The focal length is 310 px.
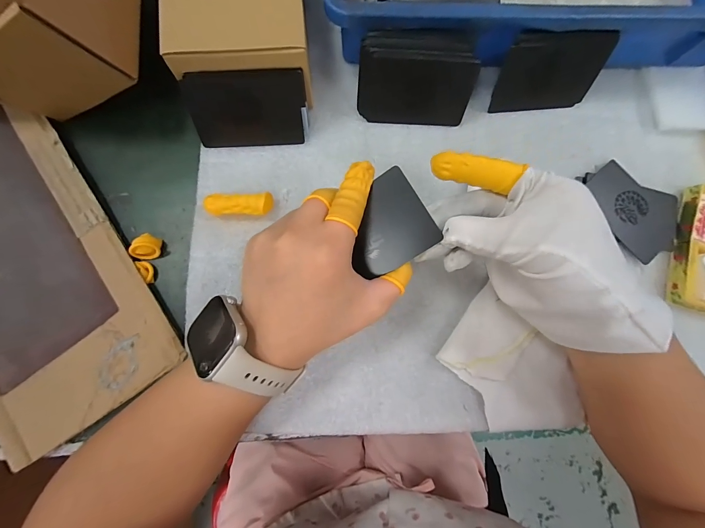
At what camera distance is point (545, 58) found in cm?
24.8

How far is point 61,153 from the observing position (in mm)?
247

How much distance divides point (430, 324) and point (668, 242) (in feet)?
0.745

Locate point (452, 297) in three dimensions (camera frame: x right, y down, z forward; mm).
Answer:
(84, 28, 260)

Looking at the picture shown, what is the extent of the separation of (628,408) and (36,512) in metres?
0.377

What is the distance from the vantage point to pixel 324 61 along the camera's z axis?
0.931ft

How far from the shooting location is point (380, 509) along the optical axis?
0.264 m

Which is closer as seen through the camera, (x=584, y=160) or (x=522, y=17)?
(x=522, y=17)

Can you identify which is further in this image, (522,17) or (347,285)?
(522,17)

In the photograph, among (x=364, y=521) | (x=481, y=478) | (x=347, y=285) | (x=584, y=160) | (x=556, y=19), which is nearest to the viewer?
(x=347, y=285)

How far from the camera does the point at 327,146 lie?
0.892 feet

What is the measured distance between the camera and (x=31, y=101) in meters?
0.241

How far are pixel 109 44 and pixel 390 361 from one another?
303 mm

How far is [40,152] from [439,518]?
44.0 cm

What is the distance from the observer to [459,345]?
0.808ft

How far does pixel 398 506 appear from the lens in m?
0.271

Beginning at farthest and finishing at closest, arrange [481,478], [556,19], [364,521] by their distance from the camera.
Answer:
[481,478]
[364,521]
[556,19]

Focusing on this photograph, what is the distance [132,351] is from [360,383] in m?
0.173

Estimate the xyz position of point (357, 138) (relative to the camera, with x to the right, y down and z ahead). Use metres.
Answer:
(0.004, -0.111, 0.275)

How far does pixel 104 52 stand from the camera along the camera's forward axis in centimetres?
20.8

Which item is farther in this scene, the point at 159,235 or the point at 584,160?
the point at 584,160

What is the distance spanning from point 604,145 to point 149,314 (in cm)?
41.7

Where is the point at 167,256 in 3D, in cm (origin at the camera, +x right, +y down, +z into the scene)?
(-15.0, -0.6, 25.1)
